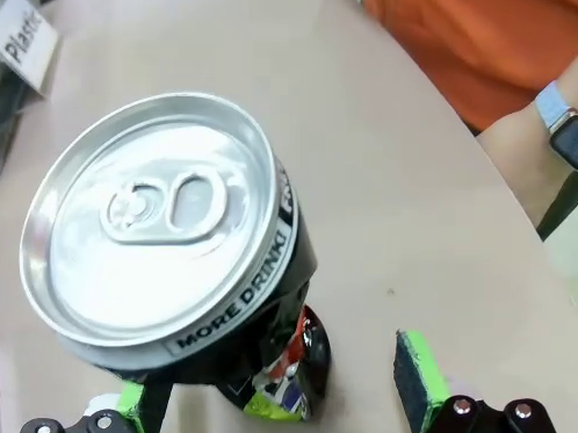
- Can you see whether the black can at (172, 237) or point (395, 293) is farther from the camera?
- Point (395, 293)
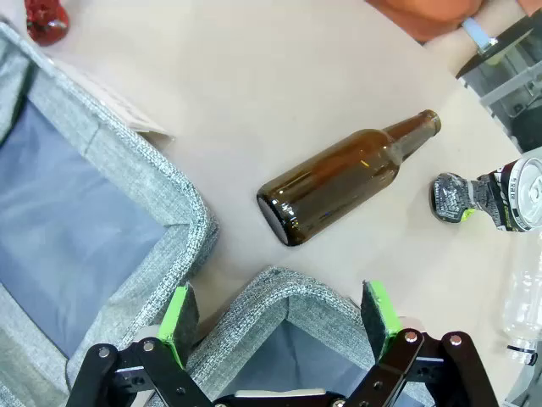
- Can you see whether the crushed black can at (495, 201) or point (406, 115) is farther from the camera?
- Point (406, 115)
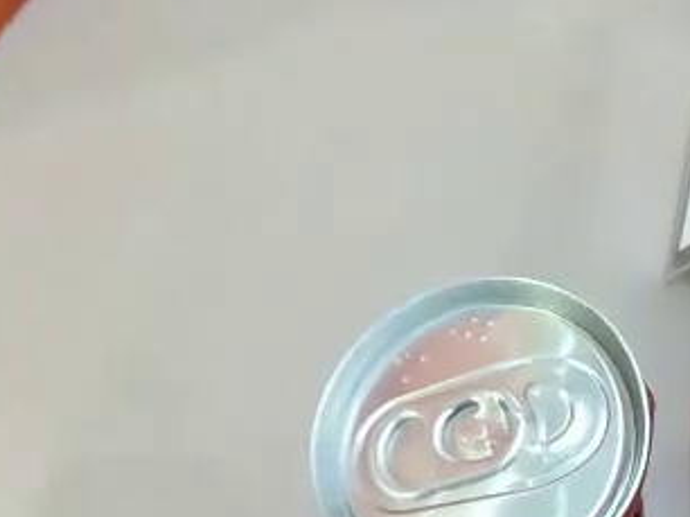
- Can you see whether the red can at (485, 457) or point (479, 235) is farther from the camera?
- Point (479, 235)
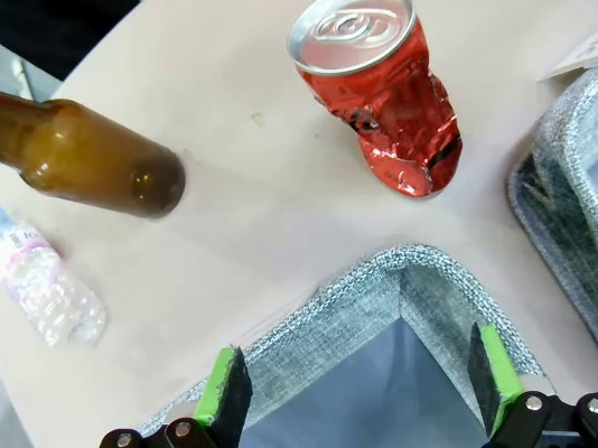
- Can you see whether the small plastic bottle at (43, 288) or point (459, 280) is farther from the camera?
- The small plastic bottle at (43, 288)
